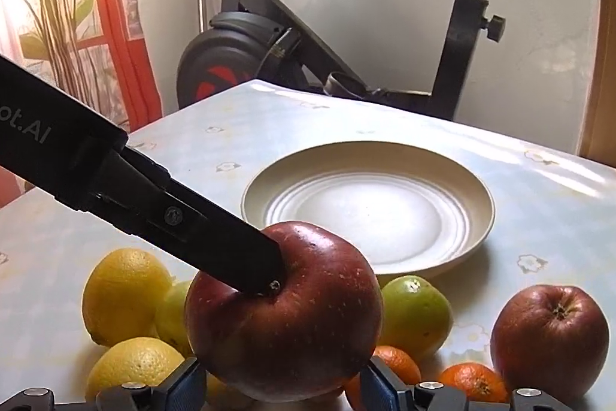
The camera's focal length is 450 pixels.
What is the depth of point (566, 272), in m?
0.285
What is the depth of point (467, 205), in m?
0.341
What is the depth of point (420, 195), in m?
0.370
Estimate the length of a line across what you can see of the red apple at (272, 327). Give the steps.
True size ≈ 5.4 cm
Edges: (208, 371), (368, 263)
Size in the image = √((368 - 208)² + (371 - 263)²) = 193 px
